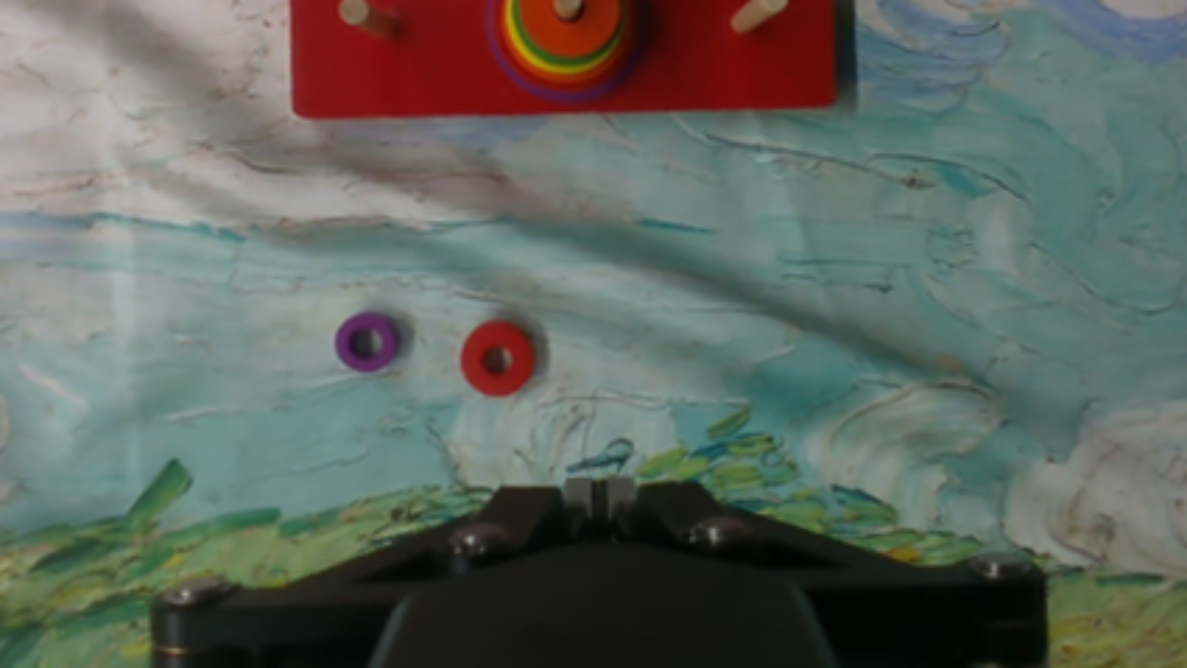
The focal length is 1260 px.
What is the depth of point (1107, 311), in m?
0.43
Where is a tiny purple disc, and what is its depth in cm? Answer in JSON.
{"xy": [364, 359], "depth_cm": 41.7}
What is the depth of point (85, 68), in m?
0.42
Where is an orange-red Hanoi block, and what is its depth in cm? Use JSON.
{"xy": [604, 23], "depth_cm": 37.3}
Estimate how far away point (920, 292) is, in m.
0.43
